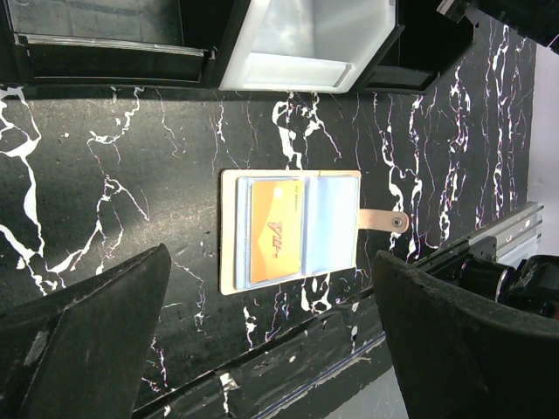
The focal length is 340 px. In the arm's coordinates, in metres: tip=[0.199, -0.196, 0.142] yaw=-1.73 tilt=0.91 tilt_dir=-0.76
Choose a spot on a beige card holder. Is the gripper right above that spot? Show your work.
Beige card holder: pixel (229, 236)
Going straight down, the gripper lands at: (169, 214)
Error right in the picture ≈ 0.046 m
Error up in the picture ≈ -0.021 m
Picture right, in the arm's axes = (cos(yaw), sin(yaw)) = (cos(-1.73), sin(-1.73)) = (-0.159, -0.987)
Picture up, in the arm's axes = (-sin(yaw), cos(yaw)) = (0.987, -0.159)
Move = error right × picture right + error up × picture up = 0.046 × (-0.159, -0.987) + (-0.021) × (0.987, -0.159) = (-0.028, -0.042) m
Target = tip + move = (0.199, -0.196) + (-0.028, -0.042) = (0.171, -0.238) m
Distance to move = √((-0.028)² + (-0.042)²) = 0.050 m
Lined up (within 0.02 m)? 0.050 ≥ 0.02, so no
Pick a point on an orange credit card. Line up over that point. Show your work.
Orange credit card: pixel (275, 231)
Going straight down, the gripper lands at: (169, 214)
Error right in the picture ≈ 0.087 m
Error up in the picture ≈ -0.021 m
Picture right, in the arm's axes = (cos(yaw), sin(yaw)) = (cos(-1.73), sin(-1.73)) = (-0.159, -0.987)
Picture up, in the arm's axes = (-sin(yaw), cos(yaw)) = (0.987, -0.159)
Move = error right × picture right + error up × picture up = 0.087 × (-0.159, -0.987) + (-0.021) × (0.987, -0.159) = (-0.035, -0.083) m
Target = tip + move = (0.199, -0.196) + (-0.035, -0.083) = (0.164, -0.279) m
Distance to move = √((-0.035)² + (-0.083)²) = 0.090 m
Already lined up (within 0.02 m)? 0.090 ≥ 0.02, so no
